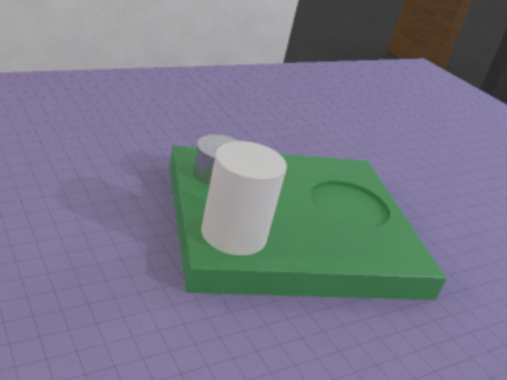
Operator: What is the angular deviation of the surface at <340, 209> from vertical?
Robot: 90 degrees
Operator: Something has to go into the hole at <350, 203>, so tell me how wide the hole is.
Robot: 49 millimetres
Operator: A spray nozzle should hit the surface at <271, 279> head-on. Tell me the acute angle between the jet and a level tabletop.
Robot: 0 degrees
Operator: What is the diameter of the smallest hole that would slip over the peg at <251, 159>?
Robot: 35 millimetres
